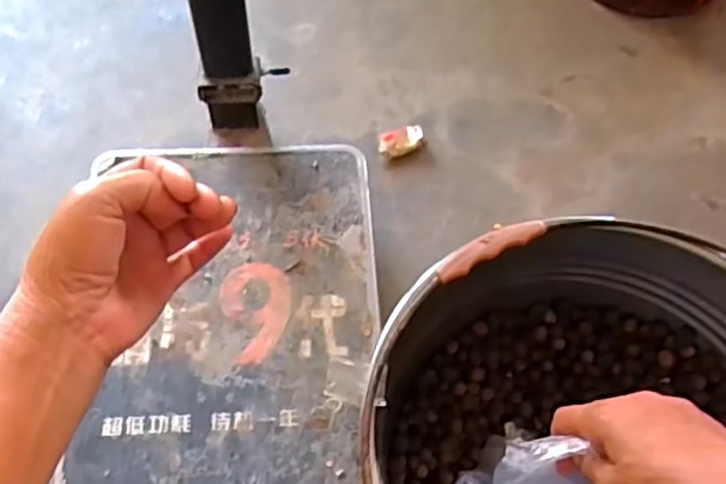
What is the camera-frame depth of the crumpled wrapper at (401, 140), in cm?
91.5
